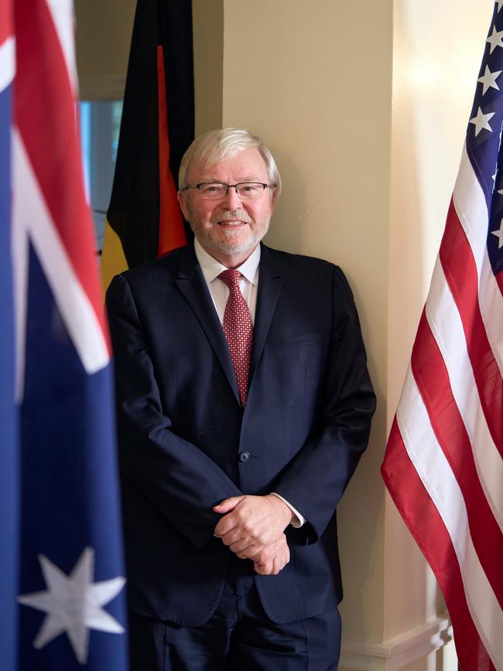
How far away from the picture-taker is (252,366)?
7.55 ft

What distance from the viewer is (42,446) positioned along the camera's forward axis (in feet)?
3.04

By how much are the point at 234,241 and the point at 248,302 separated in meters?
0.17

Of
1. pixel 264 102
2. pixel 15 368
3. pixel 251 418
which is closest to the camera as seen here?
pixel 15 368

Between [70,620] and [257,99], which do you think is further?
[257,99]

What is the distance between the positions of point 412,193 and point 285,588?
1.12 m

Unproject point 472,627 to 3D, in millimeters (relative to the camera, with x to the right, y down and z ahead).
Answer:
(560, 739, 2336)

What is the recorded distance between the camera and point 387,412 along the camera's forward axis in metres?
2.48

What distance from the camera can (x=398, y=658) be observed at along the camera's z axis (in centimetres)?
253

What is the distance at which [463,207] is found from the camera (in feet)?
7.72

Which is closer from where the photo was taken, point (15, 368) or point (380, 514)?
point (15, 368)

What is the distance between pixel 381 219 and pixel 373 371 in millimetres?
410

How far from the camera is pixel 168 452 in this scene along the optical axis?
2.16 m

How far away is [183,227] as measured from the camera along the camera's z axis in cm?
299

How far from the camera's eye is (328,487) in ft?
7.34

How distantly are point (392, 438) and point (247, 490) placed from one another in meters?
0.40

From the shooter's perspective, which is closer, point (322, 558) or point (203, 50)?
point (322, 558)

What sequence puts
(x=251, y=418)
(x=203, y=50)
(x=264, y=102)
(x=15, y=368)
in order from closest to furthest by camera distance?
(x=15, y=368) → (x=251, y=418) → (x=264, y=102) → (x=203, y=50)

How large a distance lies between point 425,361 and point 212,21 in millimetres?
1744

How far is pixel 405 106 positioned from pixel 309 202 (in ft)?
1.21

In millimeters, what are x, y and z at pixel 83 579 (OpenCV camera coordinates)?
(-168, 243, 921)

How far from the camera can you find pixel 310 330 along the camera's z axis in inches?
93.9

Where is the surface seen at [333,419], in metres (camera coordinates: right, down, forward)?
(0.21, 0.21, 2.33)
